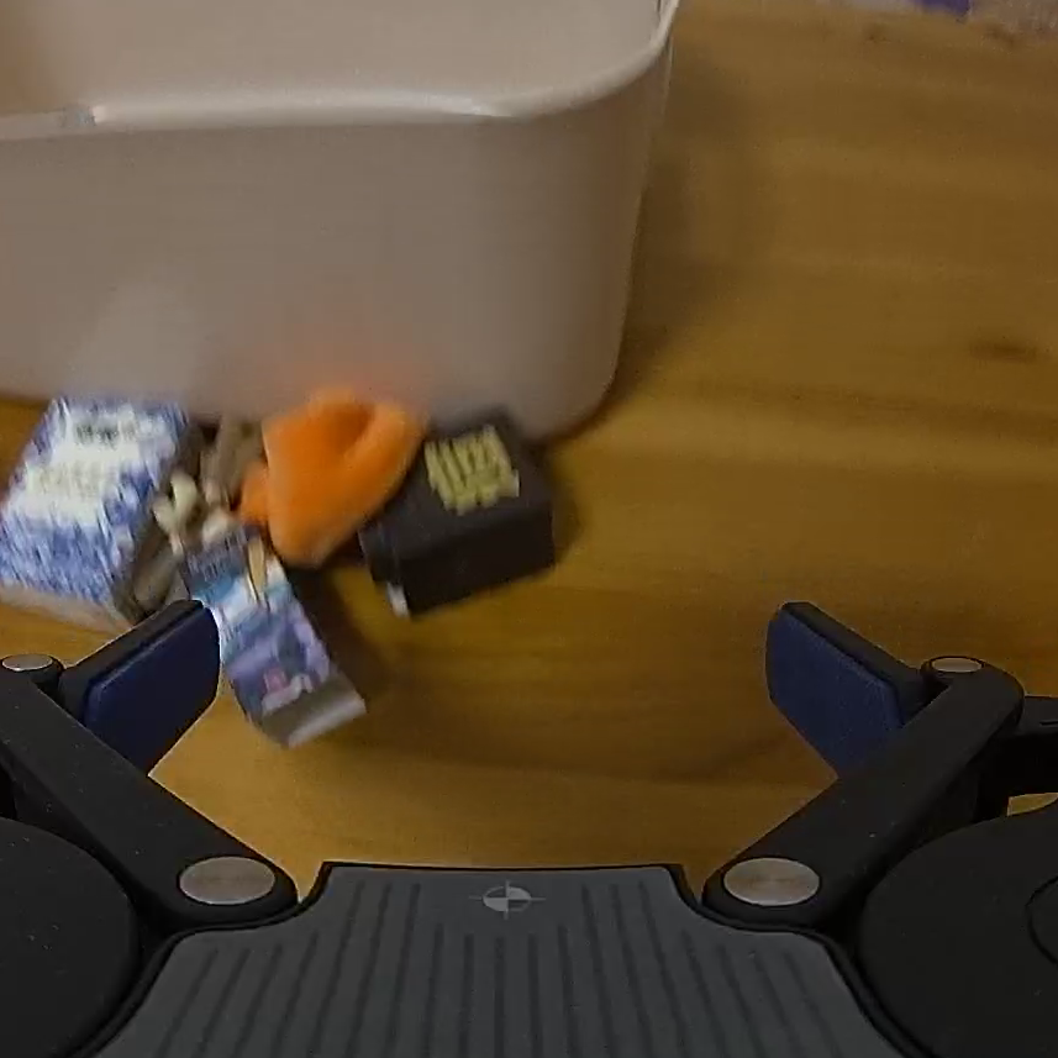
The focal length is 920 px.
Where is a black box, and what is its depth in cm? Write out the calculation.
Position in the image: (470, 511)
Edges: (359, 547), (552, 478)
Size in pixels = sqrt((552 - 359)^2 + (547 - 478)^2) = 205 px
True size ≈ 4.8 cm
Distance = focal length * true size / size in pixels = 920 * 4.8 / 205 = 21.5 cm
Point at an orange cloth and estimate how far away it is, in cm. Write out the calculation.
Position in the image: (332, 463)
Edges: (280, 415), (377, 515)
Size in pixels = sqrt((377 - 280)^2 + (515 - 415)^2) = 139 px
True size ≈ 3.2 cm
Distance = focal length * true size / size in pixels = 920 * 3.2 / 139 = 21.2 cm
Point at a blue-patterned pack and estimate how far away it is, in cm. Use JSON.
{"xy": [80, 511], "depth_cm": 22.7}
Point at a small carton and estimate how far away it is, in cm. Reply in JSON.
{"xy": [278, 649], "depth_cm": 19.9}
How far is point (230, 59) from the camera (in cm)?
37.5
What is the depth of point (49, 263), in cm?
20.9
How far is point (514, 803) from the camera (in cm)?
19.6
